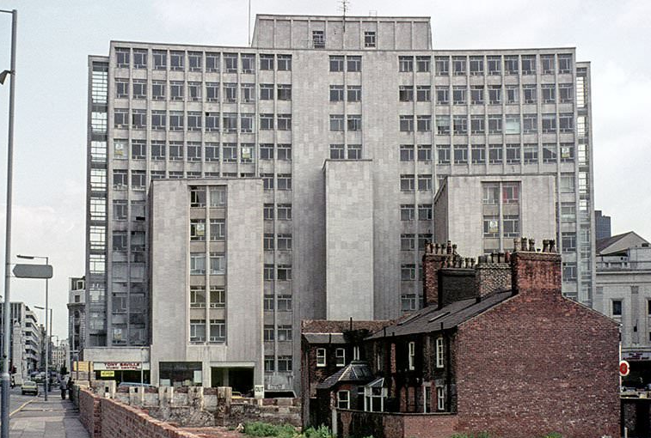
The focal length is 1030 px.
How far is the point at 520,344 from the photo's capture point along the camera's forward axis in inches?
2015

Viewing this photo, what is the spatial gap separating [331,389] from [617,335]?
855 inches

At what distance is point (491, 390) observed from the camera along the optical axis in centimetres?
5087

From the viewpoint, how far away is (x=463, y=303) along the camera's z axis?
60802 mm

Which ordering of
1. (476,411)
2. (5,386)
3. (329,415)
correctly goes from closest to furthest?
(5,386), (476,411), (329,415)

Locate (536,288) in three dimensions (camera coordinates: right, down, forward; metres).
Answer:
(10.49, 3.45, 51.26)

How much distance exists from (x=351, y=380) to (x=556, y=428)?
19.4 m

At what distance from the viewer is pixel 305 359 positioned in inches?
2958

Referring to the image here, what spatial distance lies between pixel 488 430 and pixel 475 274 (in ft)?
48.8

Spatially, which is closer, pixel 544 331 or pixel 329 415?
pixel 544 331

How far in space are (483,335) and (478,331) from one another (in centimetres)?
32

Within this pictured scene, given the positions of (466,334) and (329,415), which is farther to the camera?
(329,415)

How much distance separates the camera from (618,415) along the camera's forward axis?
51.9 meters

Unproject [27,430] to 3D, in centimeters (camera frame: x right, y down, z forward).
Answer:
(-1274, 908, 4416)

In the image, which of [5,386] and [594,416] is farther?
[594,416]

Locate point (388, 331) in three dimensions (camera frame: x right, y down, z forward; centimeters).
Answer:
(406, 726, 6669)

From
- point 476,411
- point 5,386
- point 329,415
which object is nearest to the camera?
point 5,386

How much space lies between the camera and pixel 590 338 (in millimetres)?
52136

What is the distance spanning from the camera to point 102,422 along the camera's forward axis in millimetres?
35994

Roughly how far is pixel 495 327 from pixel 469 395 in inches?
141

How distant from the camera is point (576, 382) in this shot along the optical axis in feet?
170

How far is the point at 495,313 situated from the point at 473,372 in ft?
10.1

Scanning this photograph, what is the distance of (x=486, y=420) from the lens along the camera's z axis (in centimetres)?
5050
